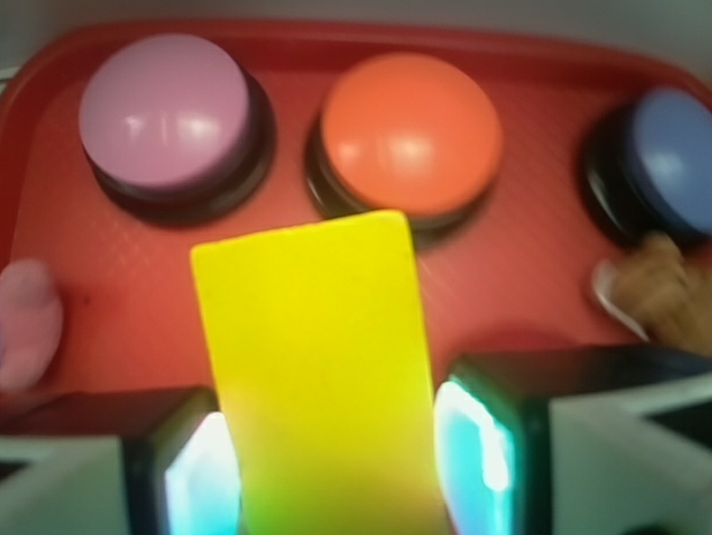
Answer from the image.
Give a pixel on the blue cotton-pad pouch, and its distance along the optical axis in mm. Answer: not found
